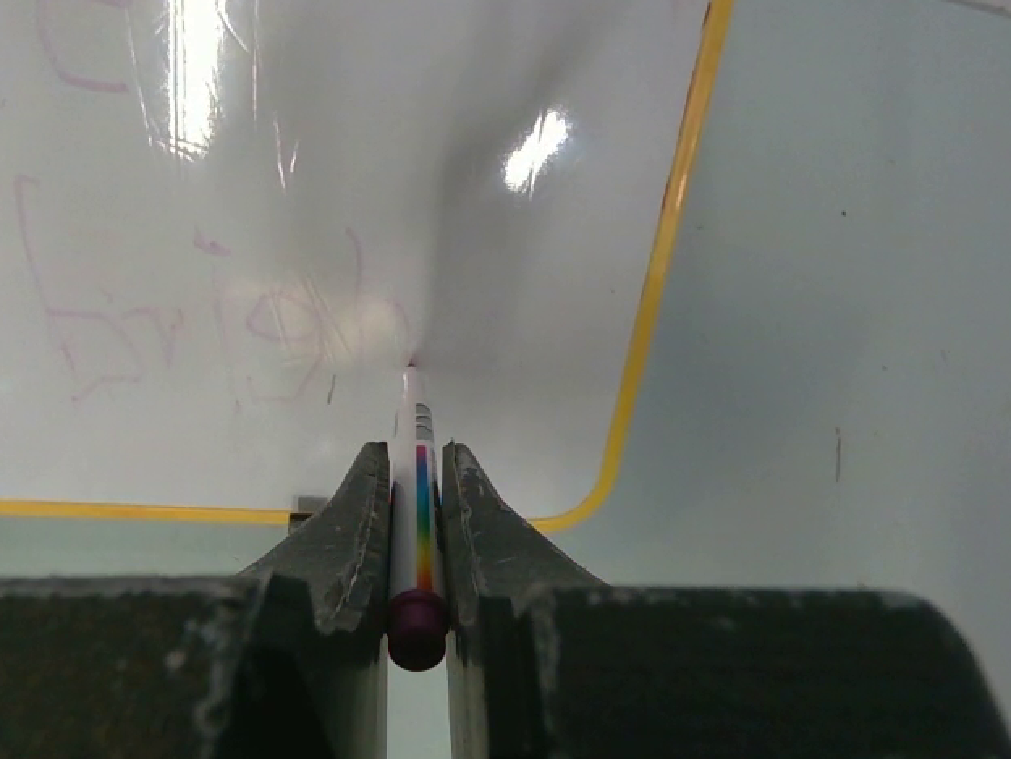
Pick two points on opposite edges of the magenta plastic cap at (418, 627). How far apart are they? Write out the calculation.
Real size ~ 1.0 cm
Edge pixels: (418, 589), (418, 670)
Size in the image = 670 - 589 = 81 px
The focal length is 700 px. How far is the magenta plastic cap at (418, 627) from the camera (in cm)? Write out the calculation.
Depth = focal length * real size / size in the image = 700 * 1.0 / 81 = 8.6 cm
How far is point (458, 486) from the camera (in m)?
0.115
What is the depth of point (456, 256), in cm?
21.6
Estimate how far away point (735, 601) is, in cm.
3.4
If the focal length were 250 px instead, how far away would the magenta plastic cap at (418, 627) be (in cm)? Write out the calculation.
Depth = focal length * real size / size in the image = 250 * 1.0 / 81 = 3.1 cm
